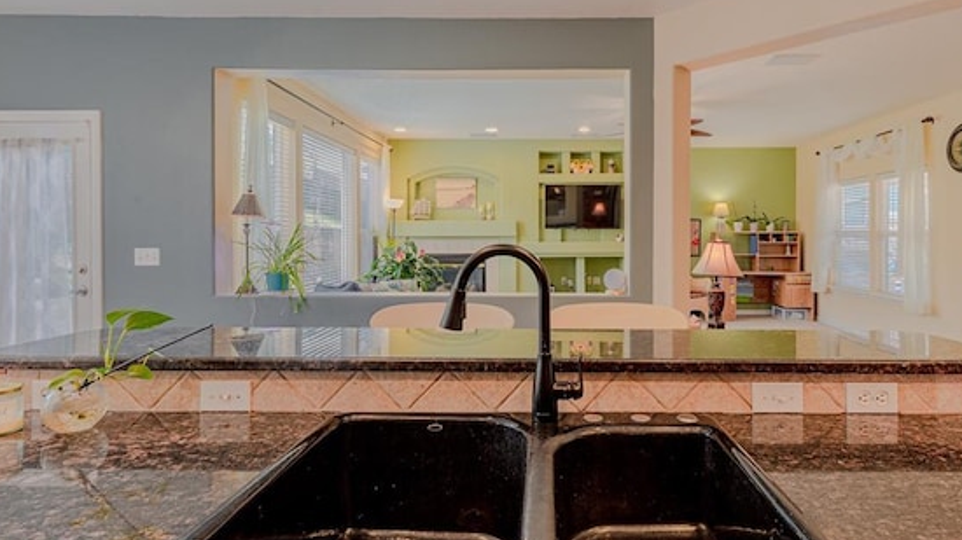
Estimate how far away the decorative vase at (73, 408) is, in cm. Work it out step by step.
Endpoints: (41, 408), (106, 408)
Real span ~ 11.6 cm
Span in the image = 106 - 41 = 65 px
Focal length ~ 570 px
Depth = focal length * real span / span in the image = 570 * 11.6 / 65 = 101.7 cm
